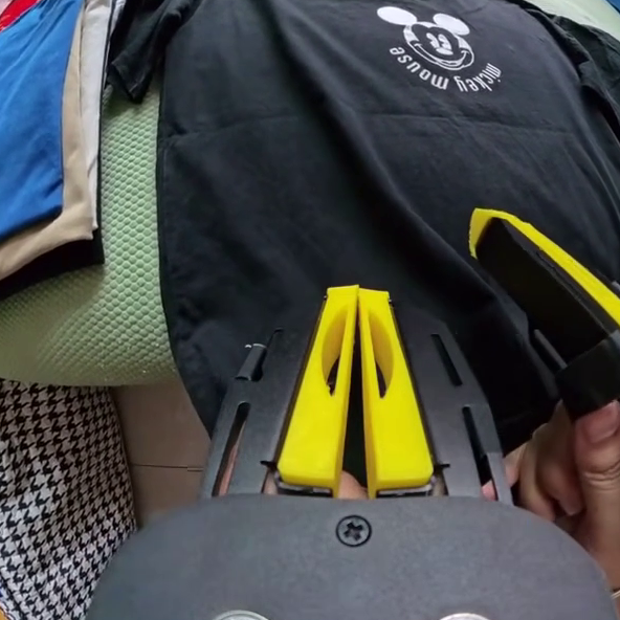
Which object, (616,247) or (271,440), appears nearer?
(271,440)

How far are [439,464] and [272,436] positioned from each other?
0.042 m

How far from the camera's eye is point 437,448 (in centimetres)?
6.3

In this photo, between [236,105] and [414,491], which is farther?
[236,105]

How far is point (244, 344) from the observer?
0.658 ft

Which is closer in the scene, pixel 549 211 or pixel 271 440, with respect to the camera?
pixel 271 440

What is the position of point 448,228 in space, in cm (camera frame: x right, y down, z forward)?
(10.0, -6.0, 19.2)

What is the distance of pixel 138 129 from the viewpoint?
0.685 ft

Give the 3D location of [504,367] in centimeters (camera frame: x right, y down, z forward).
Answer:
(13.8, 4.2, 17.7)

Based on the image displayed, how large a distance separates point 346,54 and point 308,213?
170mm

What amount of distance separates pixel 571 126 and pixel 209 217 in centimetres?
38.0

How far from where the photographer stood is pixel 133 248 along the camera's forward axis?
0.683ft

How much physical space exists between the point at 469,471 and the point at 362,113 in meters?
0.247

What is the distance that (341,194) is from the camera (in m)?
0.199

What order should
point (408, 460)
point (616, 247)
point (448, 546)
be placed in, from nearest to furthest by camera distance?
point (448, 546)
point (408, 460)
point (616, 247)

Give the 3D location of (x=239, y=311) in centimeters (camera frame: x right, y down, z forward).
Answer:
(-5.0, 0.1, 20.4)

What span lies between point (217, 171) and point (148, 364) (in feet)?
0.539

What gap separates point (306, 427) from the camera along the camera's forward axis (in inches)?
2.87

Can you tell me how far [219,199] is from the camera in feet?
0.673

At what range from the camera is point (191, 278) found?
206mm

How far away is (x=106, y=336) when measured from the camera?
214 mm

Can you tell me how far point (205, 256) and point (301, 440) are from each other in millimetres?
169

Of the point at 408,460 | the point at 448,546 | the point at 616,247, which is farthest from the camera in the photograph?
the point at 616,247
